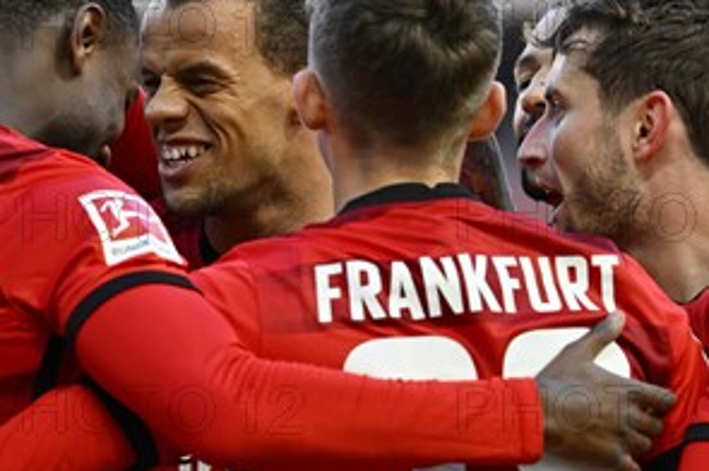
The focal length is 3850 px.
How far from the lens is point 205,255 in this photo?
9704 mm

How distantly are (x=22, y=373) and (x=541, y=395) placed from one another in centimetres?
101

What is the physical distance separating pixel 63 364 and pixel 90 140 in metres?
0.96

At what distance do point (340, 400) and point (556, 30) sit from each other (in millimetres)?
2513

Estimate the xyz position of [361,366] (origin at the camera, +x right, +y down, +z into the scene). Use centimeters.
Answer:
(1, 23, 666)

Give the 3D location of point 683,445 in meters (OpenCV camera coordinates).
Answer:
(0.59, 0.38, 6.89)

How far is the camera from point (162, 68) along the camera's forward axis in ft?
31.3

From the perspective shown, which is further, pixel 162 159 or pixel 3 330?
pixel 162 159

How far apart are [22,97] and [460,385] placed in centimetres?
154

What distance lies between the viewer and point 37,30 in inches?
306

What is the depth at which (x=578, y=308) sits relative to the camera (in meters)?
6.80

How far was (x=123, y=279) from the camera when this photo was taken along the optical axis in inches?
264

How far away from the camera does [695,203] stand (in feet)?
26.4

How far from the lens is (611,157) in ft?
26.5

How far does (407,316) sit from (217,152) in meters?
2.86

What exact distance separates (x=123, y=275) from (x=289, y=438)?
0.53m

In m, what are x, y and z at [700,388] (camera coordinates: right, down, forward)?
(0.63, 0.28, 7.04)

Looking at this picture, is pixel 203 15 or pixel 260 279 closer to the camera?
pixel 260 279

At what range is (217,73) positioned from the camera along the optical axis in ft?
31.2

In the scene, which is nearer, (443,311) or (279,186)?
(443,311)

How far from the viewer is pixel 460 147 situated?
23.3 ft
